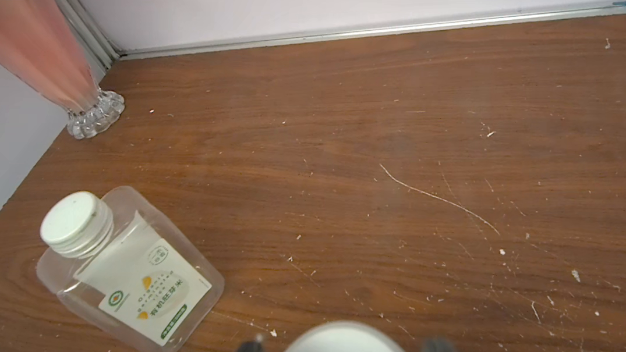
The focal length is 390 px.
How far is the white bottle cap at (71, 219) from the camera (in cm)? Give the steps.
Real span ~ 3.9 cm
Edges: (56, 204), (98, 246)
Span in the image = sqrt((98 - 56)**2 + (246 - 204)**2) = 59 px
Depth = focal length * real span / span in the image = 390 * 3.9 / 59 = 25.8 cm
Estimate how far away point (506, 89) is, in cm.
46.9
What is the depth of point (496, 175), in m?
0.398
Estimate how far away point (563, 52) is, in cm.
49.0
